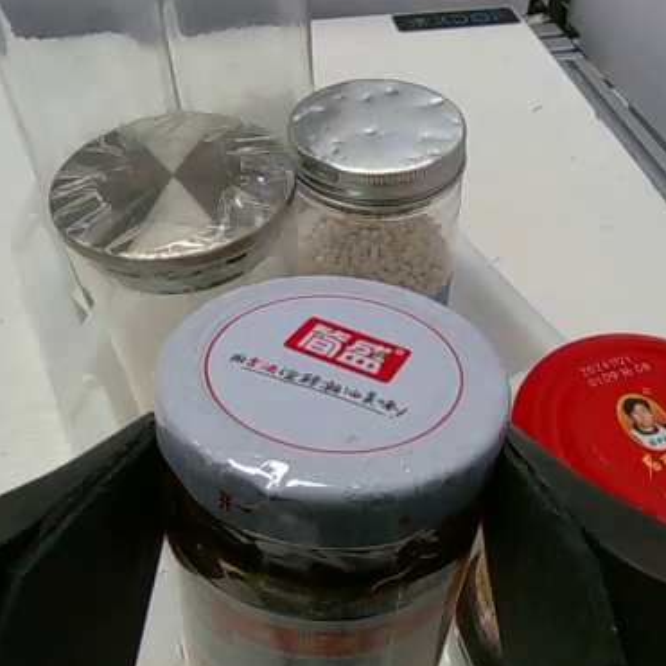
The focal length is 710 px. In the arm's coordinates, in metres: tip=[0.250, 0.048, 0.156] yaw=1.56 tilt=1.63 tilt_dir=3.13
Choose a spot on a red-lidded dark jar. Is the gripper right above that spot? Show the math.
Red-lidded dark jar: at (661, 433)
Going straight down, the gripper lands at: (326, 431)
Gap right in the image ≈ 0.075 m
Gap up in the image ≈ 0.006 m
Image right, in the arm's axes = (cos(yaw), sin(yaw)) = (cos(1.56), sin(1.56)) = (0.011, 1.000)
Image up, in the arm's axes = (-sin(yaw), cos(yaw)) = (-1.000, 0.011)
Move = gap right · image right + gap up · image up = 0.075 · (0.011, 1.000) + 0.006 · (-1.000, 0.011) = (-0.005, 0.075) m
Goal = tip + move = (0.250, 0.048) + (-0.005, 0.075) = (0.245, 0.123) m
Length of the move = √((-0.005)² + 0.075²) = 0.075 m
Lined up (within 0.02 m)? 0.075 ≥ 0.02, so no
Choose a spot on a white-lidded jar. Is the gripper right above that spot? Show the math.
White-lidded jar: at (331, 397)
Going straight down, the gripper lands at: (326, 431)
Gap right in the image ≈ 0.003 m
Gap up in the image ≈ -0.020 m, ignoring height (the point only appears above the landing spot because of the viewpoint)
Image right, in the arm's axes = (cos(yaw), sin(yaw)) = (cos(1.56), sin(1.56)) = (0.011, 1.000)
Image up, in the arm's axes = (-sin(yaw), cos(yaw)) = (-1.000, 0.011)
Move = gap right · image right + gap up · image up = 0.003 · (0.011, 1.000) + (-0.020) · (-1.000, 0.011) = (0.020, 0.003) m
Goal = tip + move = (0.250, 0.048) + (0.020, 0.003) = (0.270, 0.051) m
Length of the move = √(0.020² + 0.003²) = 0.02022 m
Lined up (within 0.02 m)? 0.02022 ≥ 0.02, so no
